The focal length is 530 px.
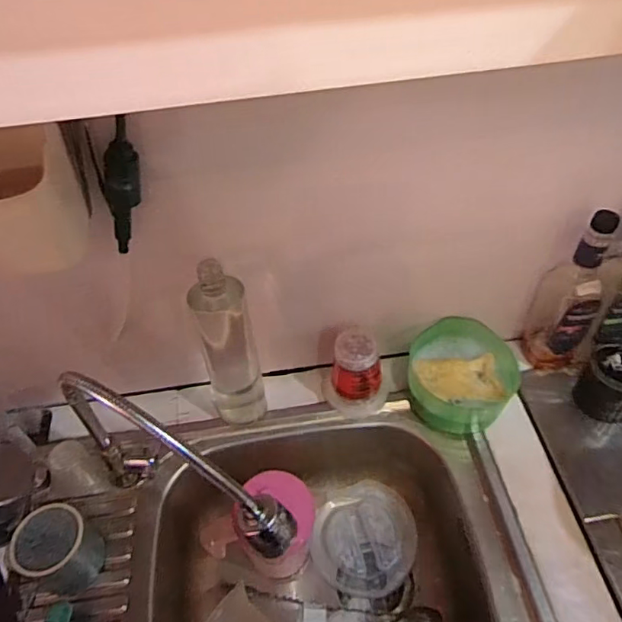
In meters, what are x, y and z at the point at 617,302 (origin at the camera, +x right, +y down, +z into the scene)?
(0.421, -0.012, 0.728)

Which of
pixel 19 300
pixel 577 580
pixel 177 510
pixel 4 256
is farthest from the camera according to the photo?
pixel 177 510

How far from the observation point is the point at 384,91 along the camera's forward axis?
658mm

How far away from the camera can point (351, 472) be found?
2.795 feet

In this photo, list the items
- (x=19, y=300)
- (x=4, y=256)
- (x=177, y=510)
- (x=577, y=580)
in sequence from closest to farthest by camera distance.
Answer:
(x=4, y=256) → (x=577, y=580) → (x=19, y=300) → (x=177, y=510)

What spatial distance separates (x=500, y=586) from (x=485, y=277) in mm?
417

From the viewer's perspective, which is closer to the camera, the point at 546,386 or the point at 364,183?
the point at 364,183

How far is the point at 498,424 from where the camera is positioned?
2.497ft

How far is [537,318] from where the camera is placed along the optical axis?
801 mm

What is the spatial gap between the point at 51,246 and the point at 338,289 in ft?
1.31

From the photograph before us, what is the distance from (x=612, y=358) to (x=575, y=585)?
29.9 centimetres

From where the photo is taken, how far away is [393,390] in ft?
2.59

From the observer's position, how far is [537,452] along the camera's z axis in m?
0.74

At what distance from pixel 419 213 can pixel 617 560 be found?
1.631ft

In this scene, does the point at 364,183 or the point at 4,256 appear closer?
the point at 4,256

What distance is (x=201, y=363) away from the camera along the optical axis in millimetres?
752

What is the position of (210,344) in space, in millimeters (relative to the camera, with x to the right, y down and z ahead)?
(-134, 44, 712)

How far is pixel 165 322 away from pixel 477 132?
495mm

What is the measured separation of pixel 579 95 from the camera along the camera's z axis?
0.71 meters

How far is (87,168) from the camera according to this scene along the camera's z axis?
0.53m

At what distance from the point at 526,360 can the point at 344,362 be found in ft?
1.05

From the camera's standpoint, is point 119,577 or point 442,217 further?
point 442,217

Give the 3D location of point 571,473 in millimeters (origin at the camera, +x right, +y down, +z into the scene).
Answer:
(352, 220, 719)
